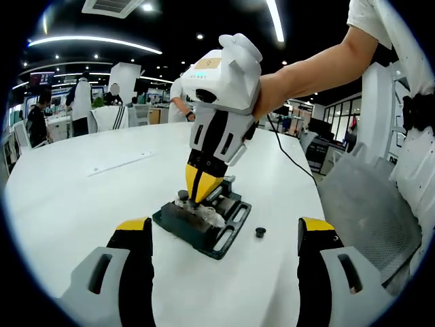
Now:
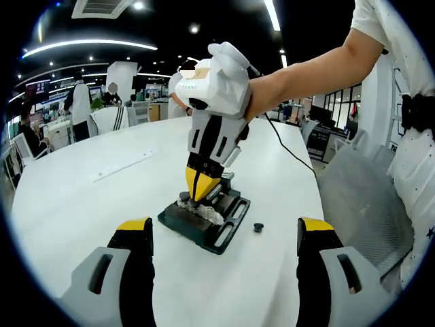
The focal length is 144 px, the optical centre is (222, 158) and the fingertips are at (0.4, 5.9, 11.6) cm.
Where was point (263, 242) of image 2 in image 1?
[265, 247]
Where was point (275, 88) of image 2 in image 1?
[282, 86]
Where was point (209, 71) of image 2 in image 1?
[220, 62]
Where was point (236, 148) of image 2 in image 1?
[242, 146]
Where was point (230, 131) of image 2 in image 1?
[237, 128]
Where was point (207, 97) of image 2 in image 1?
[217, 87]
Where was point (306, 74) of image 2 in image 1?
[310, 71]
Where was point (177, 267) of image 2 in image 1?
[172, 271]
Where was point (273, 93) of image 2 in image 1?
[280, 91]
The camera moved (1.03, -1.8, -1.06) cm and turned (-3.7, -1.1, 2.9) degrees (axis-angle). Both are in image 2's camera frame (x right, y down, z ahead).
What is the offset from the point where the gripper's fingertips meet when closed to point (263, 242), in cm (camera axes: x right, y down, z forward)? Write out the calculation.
Match in image 1: (265, 247)
Lens distortion: too large to triangulate
Estimated depth ≈ 22.3 cm
Right of the camera ≈ 7.4 cm
Down from the camera ≈ 15.2 cm
Offset = (right, down, depth) - fingertips = (7.4, 15.2, 22.3) - (0.4, 5.9, 11.6) = (7.0, 9.3, 10.7) cm
Between the fingers? no
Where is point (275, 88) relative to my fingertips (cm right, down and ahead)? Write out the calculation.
Match in image 1: (282, 86)
Lens distortion: too large to triangulate
Estimated depth ≈ 17.6 cm
Right of the camera ≈ 7.4 cm
Down from the camera ≈ -9.8 cm
Offset = (right, down, depth) - fingertips = (7.4, -9.8, 17.6) - (0.4, 5.9, 11.6) = (7.0, -15.7, 6.0) cm
Between the fingers? no
